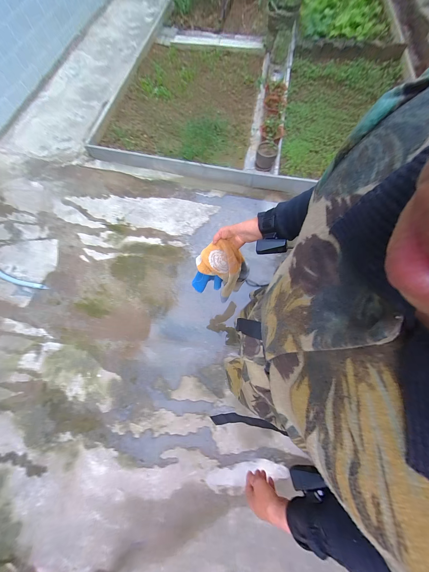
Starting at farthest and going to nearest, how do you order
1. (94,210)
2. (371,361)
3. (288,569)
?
(94,210) → (288,569) → (371,361)

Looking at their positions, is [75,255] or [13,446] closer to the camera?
[13,446]

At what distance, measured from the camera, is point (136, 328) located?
1.391m

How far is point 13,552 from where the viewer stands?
1010 millimetres

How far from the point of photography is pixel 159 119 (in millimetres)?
2242

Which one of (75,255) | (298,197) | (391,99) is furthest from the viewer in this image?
(75,255)

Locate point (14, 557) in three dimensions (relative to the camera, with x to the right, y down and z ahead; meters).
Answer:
(-1.007, 1.370, 1.005)

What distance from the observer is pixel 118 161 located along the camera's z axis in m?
1.996

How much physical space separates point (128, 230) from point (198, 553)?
2086 mm

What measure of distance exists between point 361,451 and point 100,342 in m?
1.532

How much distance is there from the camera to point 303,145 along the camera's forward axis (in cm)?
183.3

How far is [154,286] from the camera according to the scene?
4.908 feet

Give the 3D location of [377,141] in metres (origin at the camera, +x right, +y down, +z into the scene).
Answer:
(0.131, -0.116, 0.160)

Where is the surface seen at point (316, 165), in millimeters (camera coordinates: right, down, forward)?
(876, -1037, 1721)

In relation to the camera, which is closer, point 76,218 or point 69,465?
point 69,465

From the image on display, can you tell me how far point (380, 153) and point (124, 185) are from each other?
221.7cm

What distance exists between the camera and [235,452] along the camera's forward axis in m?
1.160

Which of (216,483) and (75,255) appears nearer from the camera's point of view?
(216,483)

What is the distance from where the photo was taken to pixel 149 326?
1397 millimetres

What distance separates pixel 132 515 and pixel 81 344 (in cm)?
99.0

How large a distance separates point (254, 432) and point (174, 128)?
2839mm

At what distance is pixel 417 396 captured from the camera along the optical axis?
0.105 meters

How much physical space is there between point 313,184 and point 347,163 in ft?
5.568
